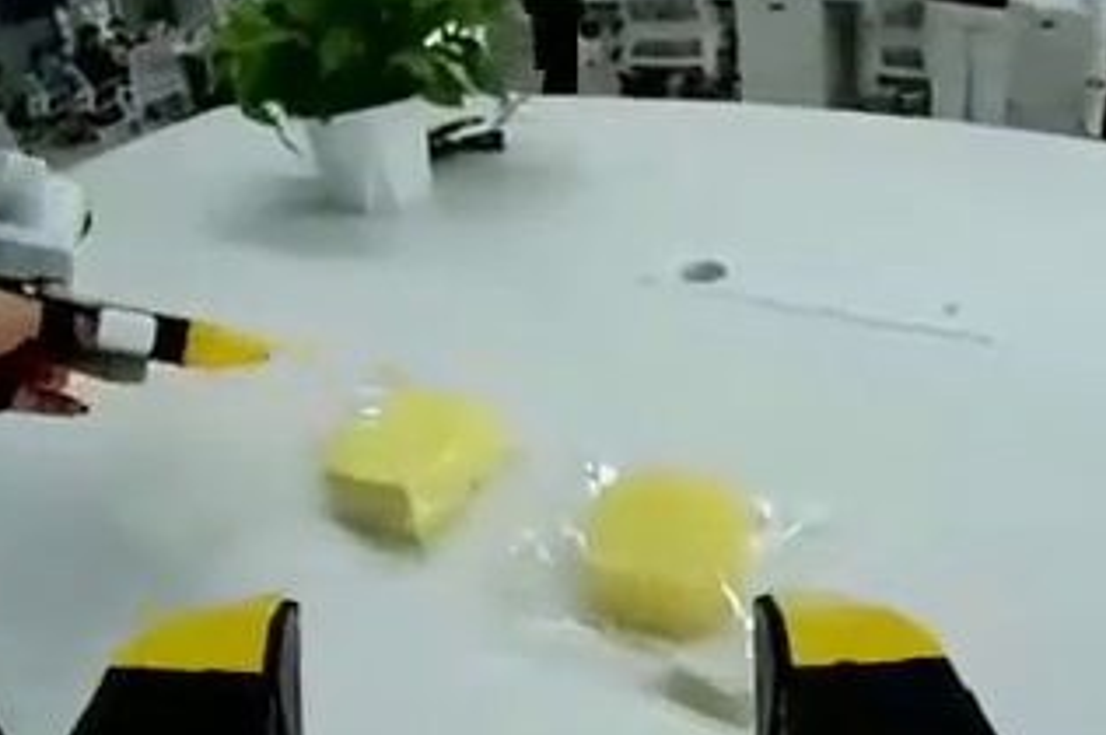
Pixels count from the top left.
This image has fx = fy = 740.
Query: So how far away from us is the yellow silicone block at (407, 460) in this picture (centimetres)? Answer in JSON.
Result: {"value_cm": 38.8}
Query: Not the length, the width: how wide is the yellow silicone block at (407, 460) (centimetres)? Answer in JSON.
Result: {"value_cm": 10.0}
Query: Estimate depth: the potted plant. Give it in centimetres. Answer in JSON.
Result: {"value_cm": 77.7}
